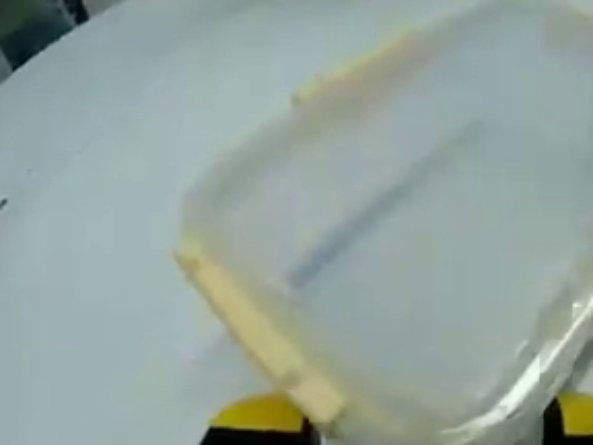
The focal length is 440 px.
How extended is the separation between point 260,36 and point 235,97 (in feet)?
0.374

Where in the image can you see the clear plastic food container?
(451, 227)

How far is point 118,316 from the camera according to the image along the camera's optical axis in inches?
8.14

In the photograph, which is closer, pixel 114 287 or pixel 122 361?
pixel 122 361

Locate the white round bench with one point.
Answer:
(29,320)

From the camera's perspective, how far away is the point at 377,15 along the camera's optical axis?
0.356m

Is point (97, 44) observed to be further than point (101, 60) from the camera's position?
Yes

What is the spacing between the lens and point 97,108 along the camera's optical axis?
0.401 meters

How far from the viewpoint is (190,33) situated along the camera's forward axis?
0.465 metres

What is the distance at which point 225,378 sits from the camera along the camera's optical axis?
0.166 m

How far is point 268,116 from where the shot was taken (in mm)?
282

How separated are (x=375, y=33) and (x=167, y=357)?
283 mm

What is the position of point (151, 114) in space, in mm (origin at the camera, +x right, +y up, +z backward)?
(-126, 85, -344)

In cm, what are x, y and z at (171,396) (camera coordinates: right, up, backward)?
(-5.6, -7.1, -16.7)

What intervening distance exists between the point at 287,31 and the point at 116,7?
0.635m

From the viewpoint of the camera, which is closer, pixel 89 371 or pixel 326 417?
pixel 326 417

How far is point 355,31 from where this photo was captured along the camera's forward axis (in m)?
0.341

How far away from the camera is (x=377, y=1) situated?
1.252ft

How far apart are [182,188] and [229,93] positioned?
102 mm
